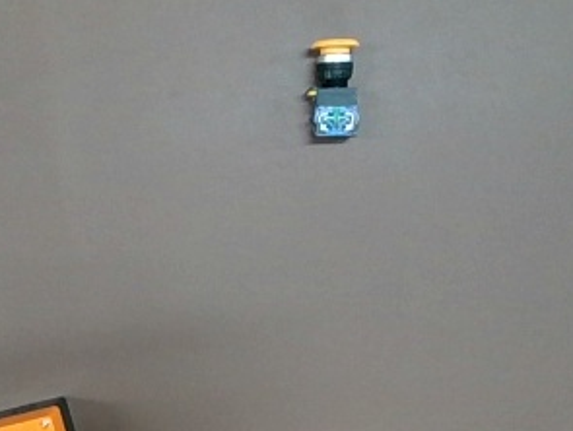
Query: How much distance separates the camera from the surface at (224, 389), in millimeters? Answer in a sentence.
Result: Seen from the camera, the surface at (224, 389) lies at a depth of 659 mm.
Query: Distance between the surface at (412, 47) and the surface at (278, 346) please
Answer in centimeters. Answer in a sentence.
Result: The 3D distance between the surface at (412, 47) and the surface at (278, 346) comes to 27.6 cm.
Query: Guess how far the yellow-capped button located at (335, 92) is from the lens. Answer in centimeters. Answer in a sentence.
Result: Looking through the camera, the yellow-capped button located at (335, 92) is about 63.0 cm away.
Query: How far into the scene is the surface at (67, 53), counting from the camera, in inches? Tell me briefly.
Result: The depth of the surface at (67, 53) is 25.0 in.
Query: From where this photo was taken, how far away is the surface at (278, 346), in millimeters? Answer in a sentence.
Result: In camera coordinates, the surface at (278, 346) has a depth of 661 mm.
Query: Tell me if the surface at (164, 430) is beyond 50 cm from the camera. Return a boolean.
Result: True
